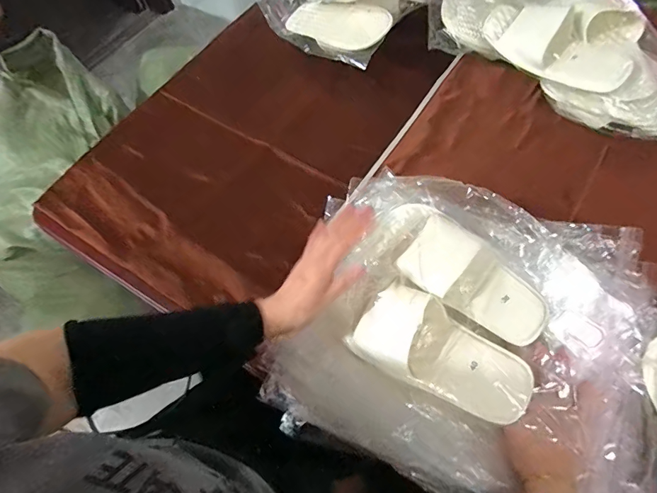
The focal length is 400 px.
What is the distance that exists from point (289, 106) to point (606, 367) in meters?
0.70

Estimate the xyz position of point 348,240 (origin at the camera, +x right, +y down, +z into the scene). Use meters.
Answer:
(0.024, -0.007, 0.461)

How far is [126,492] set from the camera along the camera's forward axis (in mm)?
245

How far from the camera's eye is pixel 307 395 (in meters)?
0.50

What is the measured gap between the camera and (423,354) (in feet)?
1.57

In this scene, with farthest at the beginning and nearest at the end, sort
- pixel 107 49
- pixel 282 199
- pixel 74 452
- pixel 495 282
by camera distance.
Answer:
pixel 107 49 → pixel 282 199 → pixel 495 282 → pixel 74 452

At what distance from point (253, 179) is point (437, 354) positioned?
15.70 inches

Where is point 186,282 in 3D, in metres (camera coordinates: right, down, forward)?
(-0.211, 0.054, 0.618)

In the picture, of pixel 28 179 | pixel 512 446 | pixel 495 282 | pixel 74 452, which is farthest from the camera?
pixel 28 179

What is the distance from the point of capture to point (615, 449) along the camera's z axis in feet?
1.40

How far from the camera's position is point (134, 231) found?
65.5cm

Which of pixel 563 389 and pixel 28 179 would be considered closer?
pixel 563 389

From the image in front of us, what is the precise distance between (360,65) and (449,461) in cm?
62.8

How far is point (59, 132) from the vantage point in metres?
1.06

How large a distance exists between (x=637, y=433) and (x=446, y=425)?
21.9 cm

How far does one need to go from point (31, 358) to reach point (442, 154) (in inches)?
23.48

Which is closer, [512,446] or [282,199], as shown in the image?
[512,446]

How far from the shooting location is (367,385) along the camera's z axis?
48.1 cm

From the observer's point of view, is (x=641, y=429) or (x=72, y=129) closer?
(x=641, y=429)

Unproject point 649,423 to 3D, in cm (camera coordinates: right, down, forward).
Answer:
(37.3, 20.5, 44.4)

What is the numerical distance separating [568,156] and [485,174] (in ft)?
0.45

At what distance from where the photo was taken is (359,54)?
2.349 feet

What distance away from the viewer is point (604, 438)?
432mm
